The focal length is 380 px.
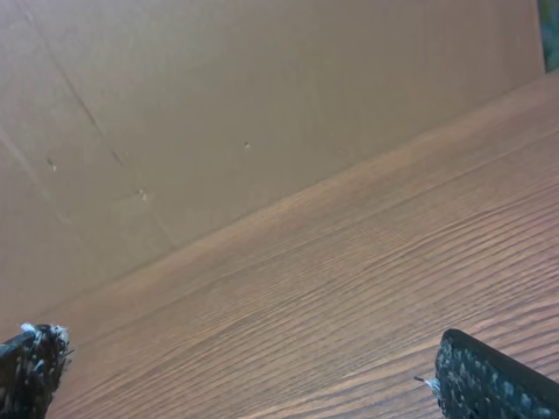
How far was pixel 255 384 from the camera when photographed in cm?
32.9

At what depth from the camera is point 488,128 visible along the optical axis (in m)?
0.542

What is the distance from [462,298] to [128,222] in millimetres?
516

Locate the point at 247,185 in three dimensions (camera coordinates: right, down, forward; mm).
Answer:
(-54, -40, 628)

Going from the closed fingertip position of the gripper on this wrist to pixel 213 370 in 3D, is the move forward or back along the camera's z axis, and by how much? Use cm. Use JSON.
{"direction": "forward", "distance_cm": 26.9}

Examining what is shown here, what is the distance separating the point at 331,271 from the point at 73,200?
17.55 inches

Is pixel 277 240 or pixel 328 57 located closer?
pixel 277 240

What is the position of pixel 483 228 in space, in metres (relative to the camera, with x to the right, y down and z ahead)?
(0.197, 0.018, 0.377)

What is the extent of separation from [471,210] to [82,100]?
0.543m

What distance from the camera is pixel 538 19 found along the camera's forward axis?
0.584 meters

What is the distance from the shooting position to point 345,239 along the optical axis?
1.511ft

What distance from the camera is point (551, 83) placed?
22.76 inches

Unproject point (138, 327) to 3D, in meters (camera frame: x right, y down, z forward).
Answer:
(-0.187, 0.156, 0.487)

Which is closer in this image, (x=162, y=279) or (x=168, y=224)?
(x=162, y=279)

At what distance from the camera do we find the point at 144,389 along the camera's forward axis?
1.251 feet

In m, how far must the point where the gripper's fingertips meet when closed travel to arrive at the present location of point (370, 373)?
0.231

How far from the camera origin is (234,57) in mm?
548

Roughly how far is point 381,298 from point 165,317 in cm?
27.8

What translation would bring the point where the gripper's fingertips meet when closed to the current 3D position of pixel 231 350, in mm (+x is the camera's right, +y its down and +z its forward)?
(-42, 108, 283)

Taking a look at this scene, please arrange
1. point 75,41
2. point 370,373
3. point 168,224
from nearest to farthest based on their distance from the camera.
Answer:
point 370,373, point 75,41, point 168,224

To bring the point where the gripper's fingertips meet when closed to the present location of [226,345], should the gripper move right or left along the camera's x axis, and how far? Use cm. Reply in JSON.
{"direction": "left", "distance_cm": 4.9}

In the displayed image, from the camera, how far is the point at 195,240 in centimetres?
65.1

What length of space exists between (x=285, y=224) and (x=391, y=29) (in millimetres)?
325

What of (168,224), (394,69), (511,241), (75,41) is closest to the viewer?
(511,241)

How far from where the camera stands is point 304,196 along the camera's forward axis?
2.009ft

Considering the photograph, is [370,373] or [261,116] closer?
[370,373]

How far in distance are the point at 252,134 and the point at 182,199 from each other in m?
0.160
